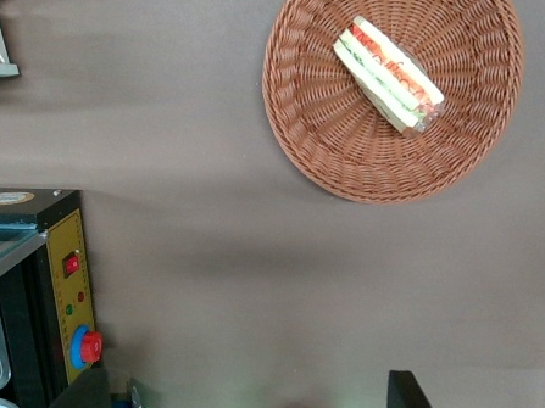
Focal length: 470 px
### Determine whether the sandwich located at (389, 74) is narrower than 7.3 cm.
Yep.

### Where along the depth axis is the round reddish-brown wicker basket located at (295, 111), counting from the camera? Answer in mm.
Roughly 578 mm.

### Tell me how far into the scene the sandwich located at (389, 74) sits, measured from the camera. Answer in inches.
Roughly 19.7 in.

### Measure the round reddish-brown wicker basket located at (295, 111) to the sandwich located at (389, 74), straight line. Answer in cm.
Roughly 12.7 cm.

